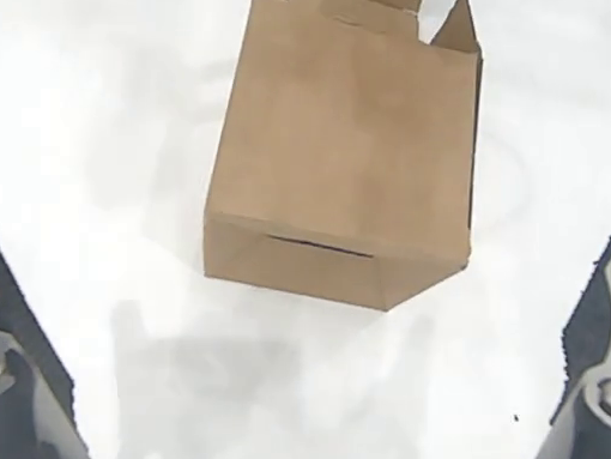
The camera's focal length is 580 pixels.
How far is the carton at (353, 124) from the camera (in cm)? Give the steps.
Physical span ~ 8.0 cm
Opposite edges: (229, 100), (476, 149)
Span in the image = sqrt((476 - 229)**2 + (149 - 100)**2) = 252 px
Distance = focal length * physical span / span in the image = 580 * 8.0 / 252 = 18.4 cm
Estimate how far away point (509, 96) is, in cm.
30.0
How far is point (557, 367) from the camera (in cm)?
25.5
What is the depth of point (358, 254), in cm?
17.9
